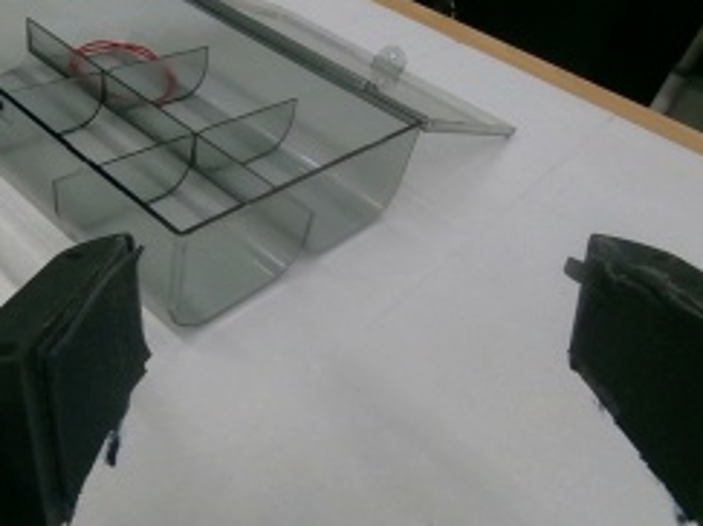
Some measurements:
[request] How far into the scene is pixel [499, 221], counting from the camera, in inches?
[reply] Around 11.5 in
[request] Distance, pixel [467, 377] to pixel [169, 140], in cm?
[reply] Around 13.7 cm
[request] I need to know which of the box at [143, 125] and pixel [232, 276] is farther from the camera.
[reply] The box at [143, 125]
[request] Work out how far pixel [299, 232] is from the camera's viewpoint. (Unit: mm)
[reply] Around 218 mm
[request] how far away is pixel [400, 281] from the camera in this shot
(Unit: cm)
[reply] Around 24.2 cm
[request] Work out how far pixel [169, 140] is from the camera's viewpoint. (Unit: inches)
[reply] Around 9.1 in
